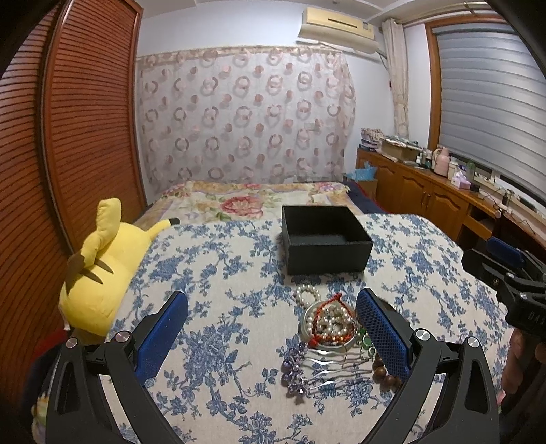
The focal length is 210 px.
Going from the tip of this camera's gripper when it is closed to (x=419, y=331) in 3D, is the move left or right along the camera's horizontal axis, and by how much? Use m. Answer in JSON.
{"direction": "right", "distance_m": 0.058}

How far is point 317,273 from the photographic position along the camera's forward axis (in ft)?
1.015

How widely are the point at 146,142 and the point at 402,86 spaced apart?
279.5cm

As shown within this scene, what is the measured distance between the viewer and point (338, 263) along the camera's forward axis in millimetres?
300

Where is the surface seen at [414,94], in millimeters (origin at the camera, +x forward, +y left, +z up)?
(1469, -1495, 1452)

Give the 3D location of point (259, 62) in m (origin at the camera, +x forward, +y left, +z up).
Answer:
(1.586, 0.130, 1.694)

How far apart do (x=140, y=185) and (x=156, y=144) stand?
0.988m

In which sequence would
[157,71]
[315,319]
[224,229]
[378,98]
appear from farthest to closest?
[378,98], [157,71], [224,229], [315,319]

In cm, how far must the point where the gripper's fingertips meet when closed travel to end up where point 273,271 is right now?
18.8

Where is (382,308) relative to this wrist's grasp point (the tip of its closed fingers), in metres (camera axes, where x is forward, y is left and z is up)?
(-0.046, -0.052, -0.001)

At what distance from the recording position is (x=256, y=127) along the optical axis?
193.4 cm

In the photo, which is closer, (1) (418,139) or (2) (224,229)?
(2) (224,229)

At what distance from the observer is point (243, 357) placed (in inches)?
7.71

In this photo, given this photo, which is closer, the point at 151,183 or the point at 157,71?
the point at 157,71

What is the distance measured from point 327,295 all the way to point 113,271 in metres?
0.535

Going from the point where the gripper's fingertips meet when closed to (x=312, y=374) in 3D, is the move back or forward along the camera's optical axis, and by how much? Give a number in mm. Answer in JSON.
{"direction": "forward", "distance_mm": 47}

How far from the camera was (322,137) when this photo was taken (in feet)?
6.716

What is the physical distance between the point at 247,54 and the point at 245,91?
428 mm

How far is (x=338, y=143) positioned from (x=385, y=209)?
89.1 centimetres

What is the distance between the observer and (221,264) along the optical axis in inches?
12.92

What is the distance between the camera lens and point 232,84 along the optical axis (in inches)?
65.84

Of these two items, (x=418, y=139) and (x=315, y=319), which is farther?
(x=418, y=139)

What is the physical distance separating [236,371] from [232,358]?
0.055 ft

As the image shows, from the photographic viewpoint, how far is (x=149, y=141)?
5.853ft

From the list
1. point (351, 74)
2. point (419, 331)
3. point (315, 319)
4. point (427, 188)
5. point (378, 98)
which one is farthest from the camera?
point (378, 98)

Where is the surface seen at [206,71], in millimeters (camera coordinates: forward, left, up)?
(1550, 659, 1589)

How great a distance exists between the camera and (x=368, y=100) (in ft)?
6.192
